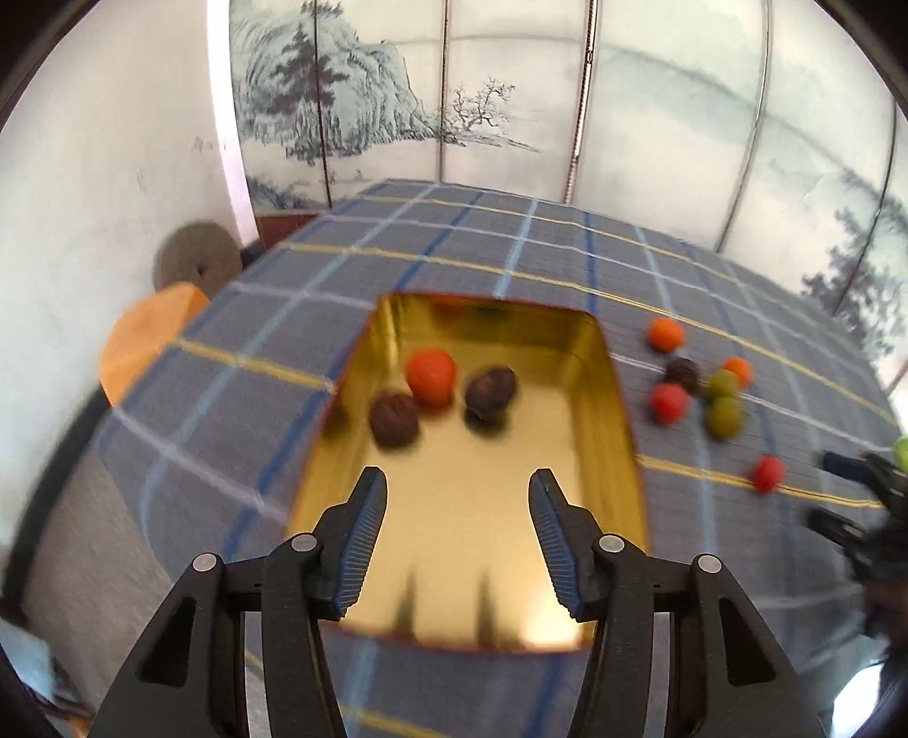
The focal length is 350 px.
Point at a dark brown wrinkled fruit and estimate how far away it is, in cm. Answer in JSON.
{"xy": [395, 413], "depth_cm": 22.5}
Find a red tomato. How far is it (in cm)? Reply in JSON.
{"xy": [430, 370], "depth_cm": 24.2}
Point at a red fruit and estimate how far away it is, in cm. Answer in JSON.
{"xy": [669, 398], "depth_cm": 23.7}
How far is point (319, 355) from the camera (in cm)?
29.1
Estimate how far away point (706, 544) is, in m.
0.182
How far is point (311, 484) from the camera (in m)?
0.168
